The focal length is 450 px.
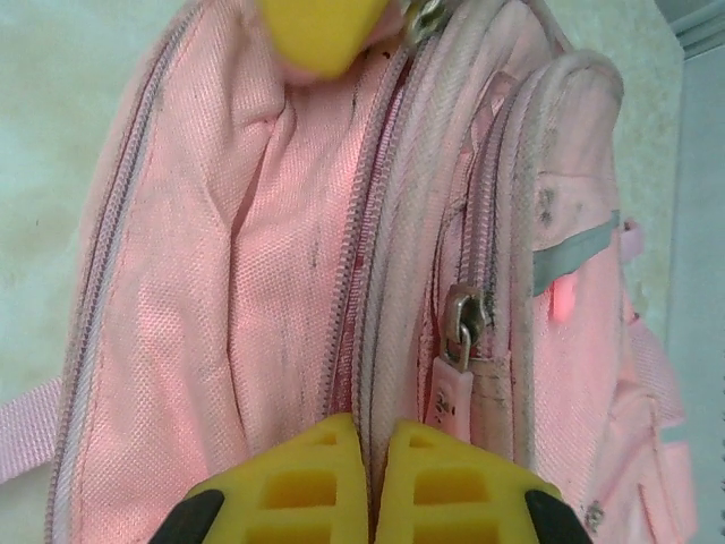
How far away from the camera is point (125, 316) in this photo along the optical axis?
0.338ft

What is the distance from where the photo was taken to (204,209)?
0.360 feet

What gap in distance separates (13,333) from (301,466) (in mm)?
126

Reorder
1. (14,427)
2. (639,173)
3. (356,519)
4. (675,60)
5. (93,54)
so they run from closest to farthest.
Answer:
(356,519) < (14,427) < (93,54) < (639,173) < (675,60)

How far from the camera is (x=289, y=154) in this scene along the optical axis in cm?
12.4

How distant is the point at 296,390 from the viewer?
0.11 m

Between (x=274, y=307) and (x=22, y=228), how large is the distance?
9.9 centimetres

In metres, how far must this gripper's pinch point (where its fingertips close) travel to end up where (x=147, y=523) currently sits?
0.06

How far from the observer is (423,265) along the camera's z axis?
92 millimetres

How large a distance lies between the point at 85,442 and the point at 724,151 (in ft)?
2.11

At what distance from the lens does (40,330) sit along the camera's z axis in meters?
0.15

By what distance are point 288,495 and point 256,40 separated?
108mm

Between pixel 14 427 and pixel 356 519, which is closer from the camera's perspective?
pixel 356 519

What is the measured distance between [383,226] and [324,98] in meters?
0.05

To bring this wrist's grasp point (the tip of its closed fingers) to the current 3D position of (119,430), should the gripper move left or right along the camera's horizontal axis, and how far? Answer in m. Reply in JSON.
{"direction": "left", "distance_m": 0.056}

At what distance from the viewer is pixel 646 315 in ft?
1.34

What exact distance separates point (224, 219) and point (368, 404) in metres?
0.06

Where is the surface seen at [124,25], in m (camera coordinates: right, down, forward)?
(-0.093, -0.098, 0.172)

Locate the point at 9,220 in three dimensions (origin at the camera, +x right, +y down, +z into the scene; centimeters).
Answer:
(-11.6, -1.9, 14.5)

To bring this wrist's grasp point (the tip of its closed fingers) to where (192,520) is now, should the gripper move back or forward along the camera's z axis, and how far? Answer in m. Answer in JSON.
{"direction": "back", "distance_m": 0.036}

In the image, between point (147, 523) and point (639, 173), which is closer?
point (147, 523)

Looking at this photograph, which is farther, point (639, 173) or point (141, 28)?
point (639, 173)

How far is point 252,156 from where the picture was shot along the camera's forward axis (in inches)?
4.65

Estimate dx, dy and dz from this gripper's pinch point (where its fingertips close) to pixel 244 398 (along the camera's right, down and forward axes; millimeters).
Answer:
(-30, -5, 19)

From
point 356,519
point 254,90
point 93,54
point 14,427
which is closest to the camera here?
point 356,519

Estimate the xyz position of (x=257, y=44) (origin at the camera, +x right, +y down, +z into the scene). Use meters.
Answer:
(-0.028, -0.061, 0.116)

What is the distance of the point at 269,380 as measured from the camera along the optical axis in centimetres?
11.3
